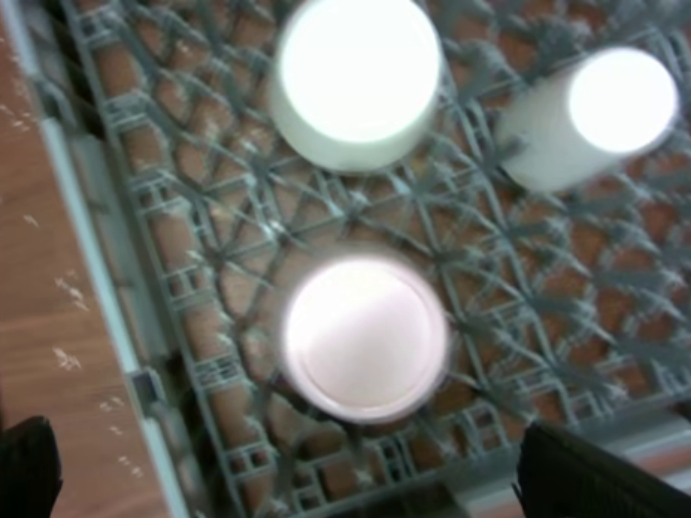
Which way should the gripper drift, left or right, to bump into the white cup at [597, 112]? -> right
If this photo were mirrored by mistake, on which side of the white cup at [597, 112] would the small cup at [358, 58] appear, left or right? -> right
If the grey dish rack at [600, 281] were pushed directly away from the centre of the photo, which way would it move in the image, right or left? -> right
